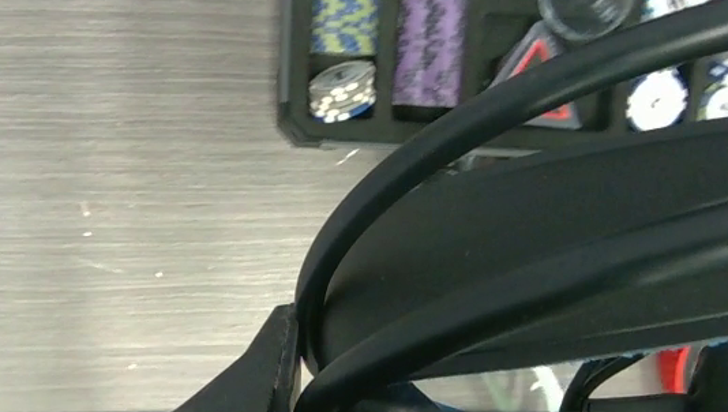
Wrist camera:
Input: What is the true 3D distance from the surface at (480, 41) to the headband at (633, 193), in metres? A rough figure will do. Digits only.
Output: 0.31
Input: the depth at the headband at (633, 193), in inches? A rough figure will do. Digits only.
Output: 3
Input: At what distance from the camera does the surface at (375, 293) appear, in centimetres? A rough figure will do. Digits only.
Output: 10
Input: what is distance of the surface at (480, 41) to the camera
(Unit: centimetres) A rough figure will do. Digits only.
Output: 37
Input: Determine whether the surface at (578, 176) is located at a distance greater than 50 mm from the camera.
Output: yep
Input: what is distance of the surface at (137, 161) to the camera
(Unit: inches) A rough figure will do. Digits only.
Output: 16
